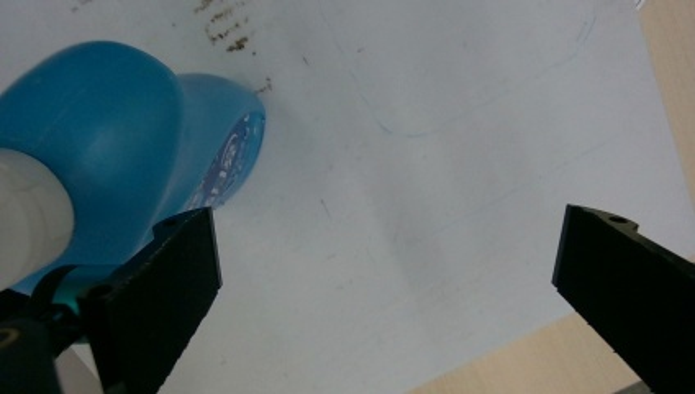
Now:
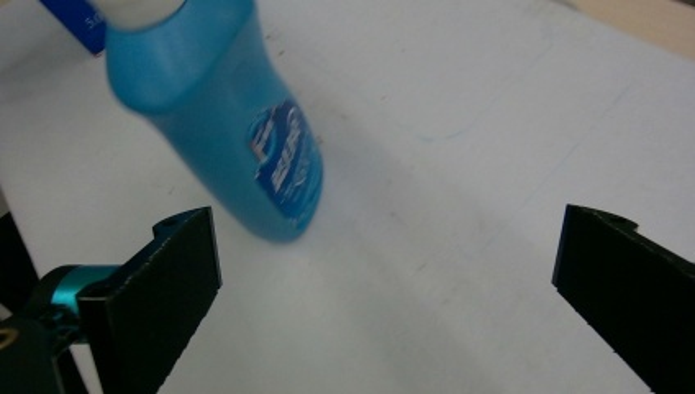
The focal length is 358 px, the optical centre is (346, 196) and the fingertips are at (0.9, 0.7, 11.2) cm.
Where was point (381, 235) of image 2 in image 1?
[305, 218]
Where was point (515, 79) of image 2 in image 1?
[510, 88]
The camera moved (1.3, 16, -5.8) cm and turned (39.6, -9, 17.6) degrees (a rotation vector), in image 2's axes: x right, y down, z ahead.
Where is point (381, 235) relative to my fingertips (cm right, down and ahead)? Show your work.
Same point in image 1: (305, 218)
Lens distortion: small
Corrected for the turn = (305, 218) rotated by (-39.6, 9, -17.6) degrees = (419, 533)
Shift in y = 533 - 235 = 298 px
Pixels from centre = 533 - 196 = 337 px
Depth = (focal length × move down - pixels from centre × move ahead) / shift = (358 × 16 - 337 × (-5.8)) / 298 = (5728 - (-1954.6)) / 298 = 7682.6 / 298 = 25.8 cm
Right of the camera = (x - centre x) × depth / focal length = (381 - 346) × 25.8 / 358 = 2.5 cm
Down from the camera = (y - centre y) × depth / focal length = (235 - 196) × 25.8 / 358 = 2.8 cm
Offset = (right, down, depth) - fingertips = (2.5, 2.8, 25.8) - (0.9, 0.7, 11.2) = (1.6, 2.1, 14.6) cm
Between the fingers? no
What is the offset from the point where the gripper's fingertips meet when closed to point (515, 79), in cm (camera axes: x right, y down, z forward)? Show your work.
Same point in image 1: (510, 88)
Lens distortion: small
Corrected for the turn = (510, 88) rotated by (-39.6, 9, -17.6) degrees = (578, 284)
Shift in y = 284 - 79 = 205 px
Pixels from centre = 284 - 196 = 88 px
Depth = (focal length × move down - pixels from centre × move ahead) / shift = (358 × 16 - 88 × (-5.8)) / 205 = (5728 - (-510.4)) / 205 = 6238.4 / 205 = 30.4 cm
Right of the camera = (x - centre x) × depth / focal length = (515 - 346) × 30.4 / 358 = 14.4 cm
Down from the camera = (y - centre y) × depth / focal length = (79 - 196) × 30.4 / 358 = -9.9 cm
Offset = (right, down, depth) - fingertips = (14.4, -9.9, 30.4) - (0.9, 0.7, 11.2) = (13.5, -10.6, 19.2) cm
Between the fingers? no
